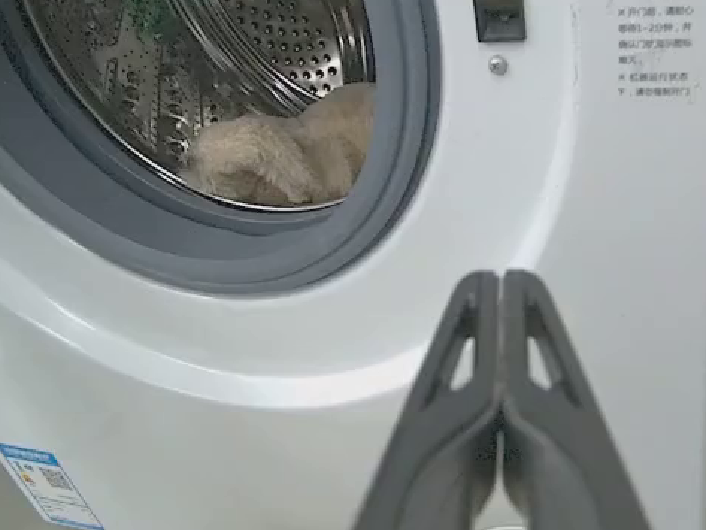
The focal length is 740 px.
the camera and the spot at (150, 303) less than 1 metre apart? Yes
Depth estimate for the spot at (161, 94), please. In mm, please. 638 millimetres
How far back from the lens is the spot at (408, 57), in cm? 34 centimetres
